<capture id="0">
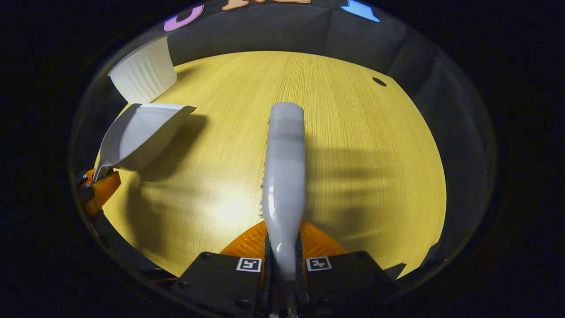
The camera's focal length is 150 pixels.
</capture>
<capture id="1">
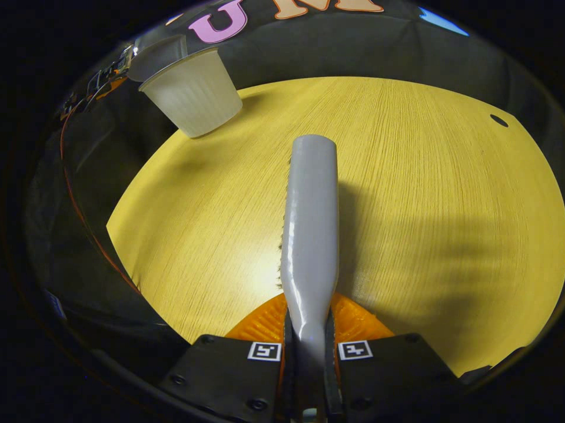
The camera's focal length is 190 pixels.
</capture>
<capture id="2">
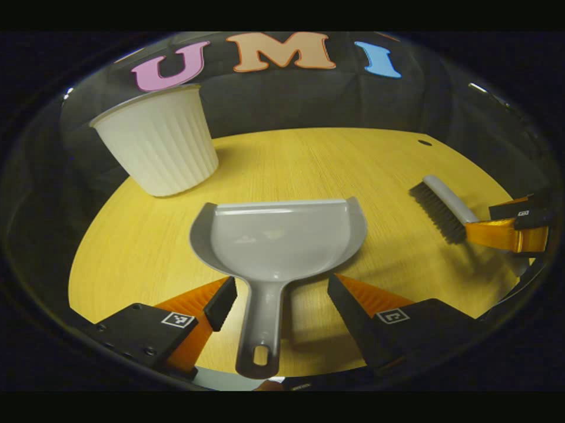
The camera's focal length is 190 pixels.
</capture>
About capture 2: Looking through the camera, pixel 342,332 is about 12.5 cm away.
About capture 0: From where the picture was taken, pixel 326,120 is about 20.8 cm away.
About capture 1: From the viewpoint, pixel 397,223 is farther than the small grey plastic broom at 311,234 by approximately 5.1 cm.
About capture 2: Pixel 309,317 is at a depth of 14.2 cm.
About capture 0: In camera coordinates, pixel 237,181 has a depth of 17.9 cm.
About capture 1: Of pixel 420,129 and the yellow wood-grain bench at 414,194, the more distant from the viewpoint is pixel 420,129.
